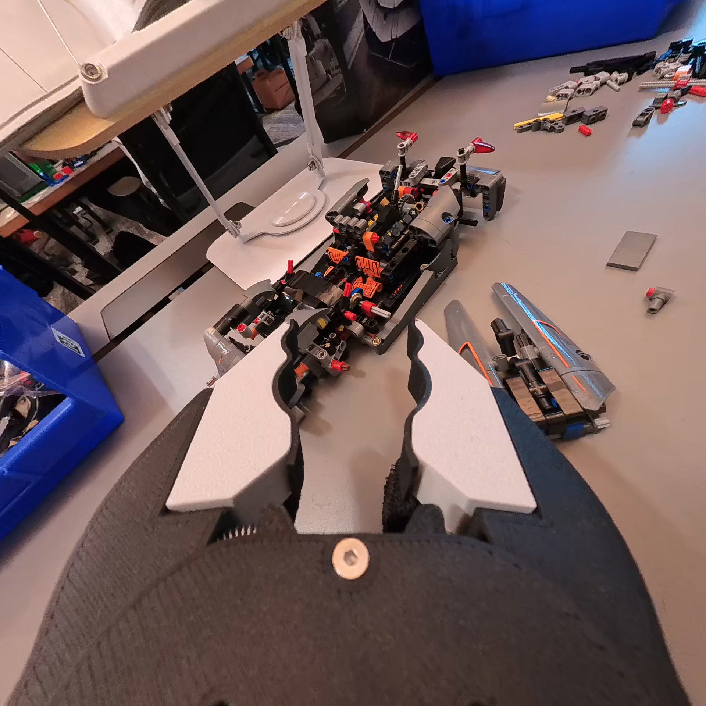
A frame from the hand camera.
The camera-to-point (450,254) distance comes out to 22.5 centimetres.
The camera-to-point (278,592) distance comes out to 4.5 centimetres.
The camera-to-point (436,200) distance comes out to 21.3 centimetres.
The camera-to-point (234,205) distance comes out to 45.7 centimetres.
